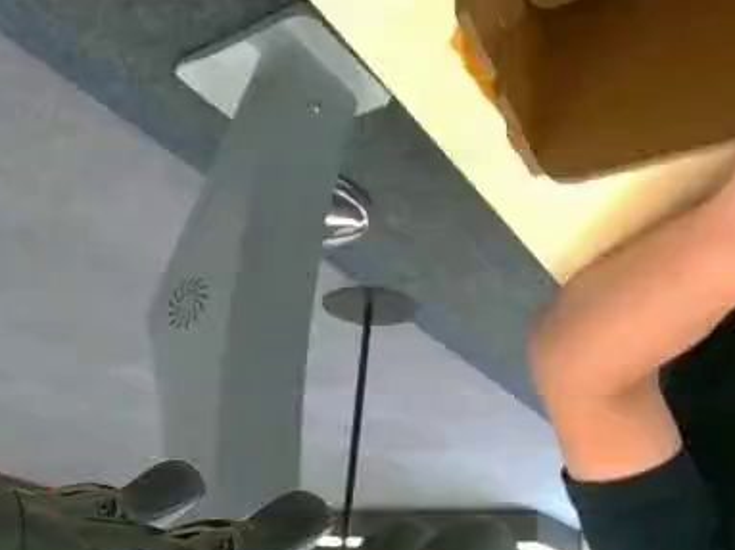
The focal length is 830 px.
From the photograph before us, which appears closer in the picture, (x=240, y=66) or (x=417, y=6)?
(x=417, y=6)

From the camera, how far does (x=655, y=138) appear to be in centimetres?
22.3

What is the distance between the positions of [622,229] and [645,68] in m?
0.326

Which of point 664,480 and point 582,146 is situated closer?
point 582,146

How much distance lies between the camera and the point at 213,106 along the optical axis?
5.243 feet

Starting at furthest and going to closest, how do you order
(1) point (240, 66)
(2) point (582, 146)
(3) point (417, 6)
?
(1) point (240, 66) → (3) point (417, 6) → (2) point (582, 146)

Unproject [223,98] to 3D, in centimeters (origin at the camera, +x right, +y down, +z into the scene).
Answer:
(-27.2, -32.7, 155.4)

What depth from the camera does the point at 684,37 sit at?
232 millimetres

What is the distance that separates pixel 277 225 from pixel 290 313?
0.482 ft

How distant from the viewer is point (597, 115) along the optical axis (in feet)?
0.774

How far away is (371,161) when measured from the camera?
186.6cm

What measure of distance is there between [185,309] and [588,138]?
1.117 m

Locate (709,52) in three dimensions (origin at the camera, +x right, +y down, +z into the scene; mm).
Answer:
(86, -56, 226)

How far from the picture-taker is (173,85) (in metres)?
1.556

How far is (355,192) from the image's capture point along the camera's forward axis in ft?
6.431

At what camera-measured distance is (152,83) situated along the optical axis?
1550 millimetres

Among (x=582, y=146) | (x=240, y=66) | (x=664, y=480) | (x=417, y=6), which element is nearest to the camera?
(x=582, y=146)

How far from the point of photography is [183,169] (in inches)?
70.53

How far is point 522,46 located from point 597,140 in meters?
0.038

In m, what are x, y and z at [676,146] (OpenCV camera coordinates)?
(0.076, -0.032, 0.219)

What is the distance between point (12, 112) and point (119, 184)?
0.958 ft

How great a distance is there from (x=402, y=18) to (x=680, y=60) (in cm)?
17.3
